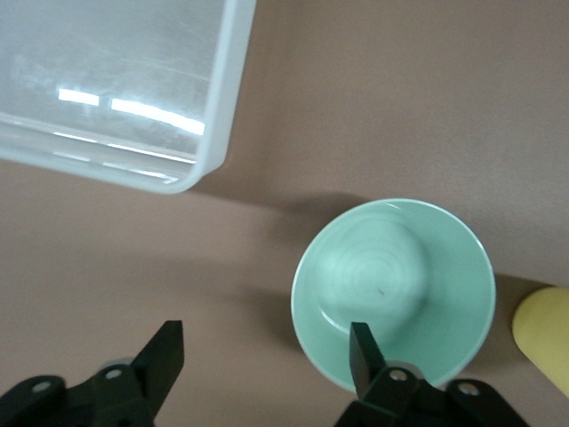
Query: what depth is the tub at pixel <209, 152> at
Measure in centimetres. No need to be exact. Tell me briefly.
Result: Somewhere near 14 cm.
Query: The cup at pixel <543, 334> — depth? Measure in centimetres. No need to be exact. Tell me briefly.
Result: The camera is 22 cm from the cup at pixel <543, 334>.
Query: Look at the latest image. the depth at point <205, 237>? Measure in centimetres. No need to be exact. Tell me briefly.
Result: 24 cm or so.
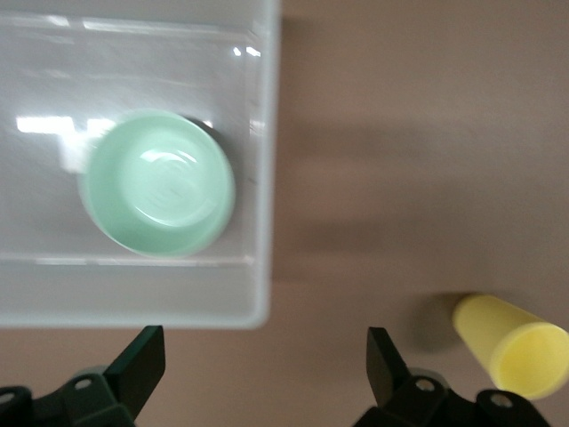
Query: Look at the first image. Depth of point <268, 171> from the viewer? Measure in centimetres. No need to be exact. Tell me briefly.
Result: I'd estimate 23 cm.
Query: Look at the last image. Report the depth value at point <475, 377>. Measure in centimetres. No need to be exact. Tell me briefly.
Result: Roughly 41 cm.
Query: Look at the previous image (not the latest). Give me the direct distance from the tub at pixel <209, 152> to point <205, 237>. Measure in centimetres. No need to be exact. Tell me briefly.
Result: 11 cm or so.
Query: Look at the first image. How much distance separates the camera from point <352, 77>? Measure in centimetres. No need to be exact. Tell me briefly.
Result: Looks like 22 cm.
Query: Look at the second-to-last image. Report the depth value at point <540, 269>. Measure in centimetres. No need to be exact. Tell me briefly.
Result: About 24 cm.
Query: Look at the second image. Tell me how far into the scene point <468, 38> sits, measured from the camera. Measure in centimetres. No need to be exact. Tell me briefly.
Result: Its depth is about 31 cm.
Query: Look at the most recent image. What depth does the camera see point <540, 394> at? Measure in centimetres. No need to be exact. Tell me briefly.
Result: The camera is 32 cm from point <540, 394>.
